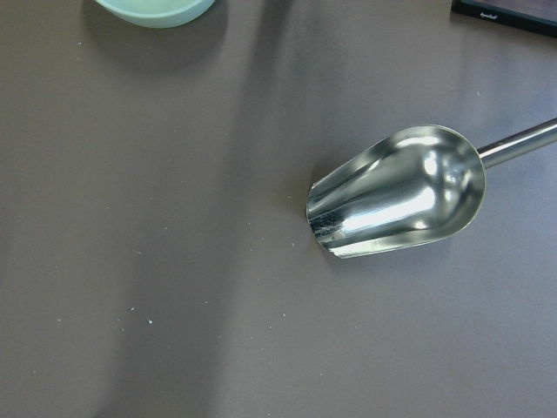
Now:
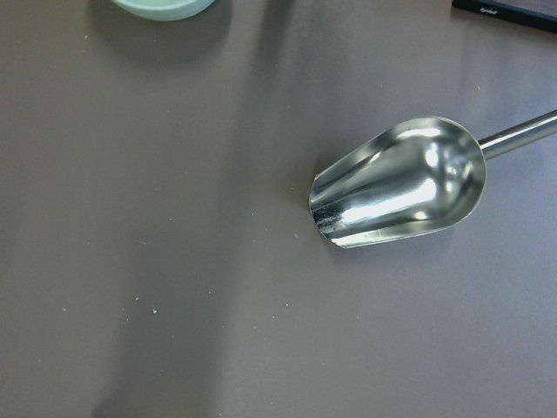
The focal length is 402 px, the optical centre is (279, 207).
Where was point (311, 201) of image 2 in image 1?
[308, 210]
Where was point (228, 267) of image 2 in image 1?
[225, 277]
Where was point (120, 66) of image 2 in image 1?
[115, 73]
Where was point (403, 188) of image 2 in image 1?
[401, 197]
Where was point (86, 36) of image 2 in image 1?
[80, 43]
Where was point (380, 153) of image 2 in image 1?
[379, 161]
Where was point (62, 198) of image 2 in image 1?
[56, 207]
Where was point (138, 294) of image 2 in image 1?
[134, 305]
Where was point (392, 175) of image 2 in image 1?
[391, 184]
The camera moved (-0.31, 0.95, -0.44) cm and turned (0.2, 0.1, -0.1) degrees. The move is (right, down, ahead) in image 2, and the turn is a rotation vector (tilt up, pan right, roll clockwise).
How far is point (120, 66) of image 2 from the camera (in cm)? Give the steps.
In image 1: (115, 73)
Lens distortion: small
With the camera's turn undone = (115, 73) rotated by (-0.2, -0.1, 0.1) degrees = (115, 74)
Shift in y = 74 - 66 = 8 px, too small to triangulate
Depth by eye ≈ 37.3 cm
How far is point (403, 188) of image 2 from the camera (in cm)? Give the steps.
In image 1: (401, 197)
Lens distortion: small
With the camera's turn undone = (401, 197) rotated by (-0.2, -0.1, 0.1) degrees = (400, 199)
Shift in y = 199 - 188 = 11 px
Pixels from centre = 199 - 207 = -8 px
Depth = (focal length · move down - pixels from centre · move ahead) / shift = (402 · 0.95 - (-8) · (-0.44)) / 11 = (381.9 - 3.52) / 11 = 378.38 / 11 = 34.4 cm
